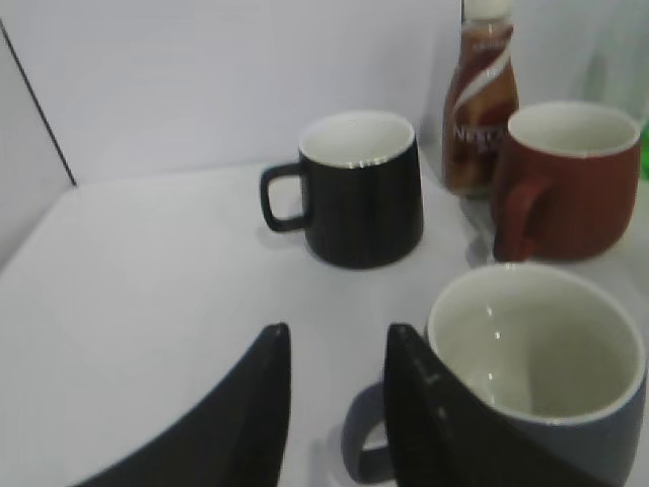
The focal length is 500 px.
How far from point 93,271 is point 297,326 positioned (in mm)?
178

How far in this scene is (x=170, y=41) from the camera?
43.4cm

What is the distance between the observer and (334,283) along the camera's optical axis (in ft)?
1.13

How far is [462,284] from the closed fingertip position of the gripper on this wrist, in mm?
115

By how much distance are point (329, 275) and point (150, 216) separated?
186 millimetres

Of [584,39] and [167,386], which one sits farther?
[584,39]

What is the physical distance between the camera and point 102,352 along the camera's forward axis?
0.32 meters

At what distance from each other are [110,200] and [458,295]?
1.213 feet

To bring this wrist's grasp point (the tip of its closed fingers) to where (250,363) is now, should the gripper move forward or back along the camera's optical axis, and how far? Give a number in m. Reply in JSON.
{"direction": "back", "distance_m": 0.024}

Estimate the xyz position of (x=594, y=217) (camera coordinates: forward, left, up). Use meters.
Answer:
(0.309, -0.166, 0.005)

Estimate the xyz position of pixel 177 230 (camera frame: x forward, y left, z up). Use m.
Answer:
(0.420, 0.123, -0.004)

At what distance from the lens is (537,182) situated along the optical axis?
30.3cm

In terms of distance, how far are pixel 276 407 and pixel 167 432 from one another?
0.03 m

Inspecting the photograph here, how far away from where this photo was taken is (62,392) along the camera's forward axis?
0.29m

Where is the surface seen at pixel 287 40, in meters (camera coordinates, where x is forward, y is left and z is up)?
(0.439, 0.033, 0.163)

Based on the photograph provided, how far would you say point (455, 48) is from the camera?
0.45m

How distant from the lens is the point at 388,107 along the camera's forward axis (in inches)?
18.87

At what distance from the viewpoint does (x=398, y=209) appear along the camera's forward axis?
1.093 ft

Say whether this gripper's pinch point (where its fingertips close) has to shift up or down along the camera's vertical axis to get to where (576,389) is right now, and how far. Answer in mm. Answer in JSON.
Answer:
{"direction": "down", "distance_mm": 34}

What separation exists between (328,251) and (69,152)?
29.7 centimetres

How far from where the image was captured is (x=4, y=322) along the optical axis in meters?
0.35

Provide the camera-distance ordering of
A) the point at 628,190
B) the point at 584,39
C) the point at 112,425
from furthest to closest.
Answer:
the point at 584,39, the point at 628,190, the point at 112,425

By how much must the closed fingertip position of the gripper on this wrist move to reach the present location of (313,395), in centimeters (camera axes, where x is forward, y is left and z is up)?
(15.3, 0.9, -5.7)

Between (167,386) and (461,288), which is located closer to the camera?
(461,288)

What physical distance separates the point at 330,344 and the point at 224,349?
0.213ft

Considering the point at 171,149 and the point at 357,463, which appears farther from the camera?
the point at 171,149

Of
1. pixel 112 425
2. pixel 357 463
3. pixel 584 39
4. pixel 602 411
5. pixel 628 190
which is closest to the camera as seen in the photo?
pixel 602 411
